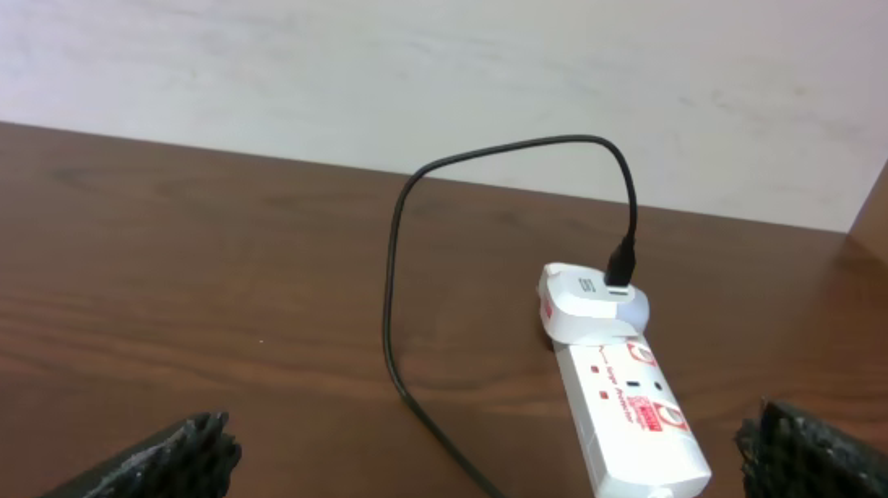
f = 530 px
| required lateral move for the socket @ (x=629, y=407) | right |
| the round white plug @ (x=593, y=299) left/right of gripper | right |
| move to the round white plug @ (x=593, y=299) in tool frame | right 7.3 cm, then down 9.0 cm, then forward 23.0 cm |
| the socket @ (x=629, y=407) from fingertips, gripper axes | right 8.6 cm, then down 12.7 cm, then forward 16.8 cm |
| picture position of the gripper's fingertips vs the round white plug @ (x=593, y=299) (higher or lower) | lower |
